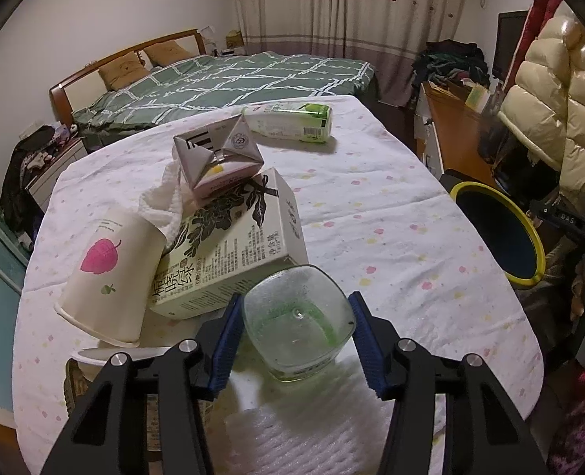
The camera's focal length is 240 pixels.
- lens-to-pixel (x=366, y=210) distance: 9.6 inches
- 3D dist pixel (x=204, y=128) to pixel (x=334, y=349): 5.7 inches
- camera depth of the table at pixel (x=394, y=224): 9.1 inches
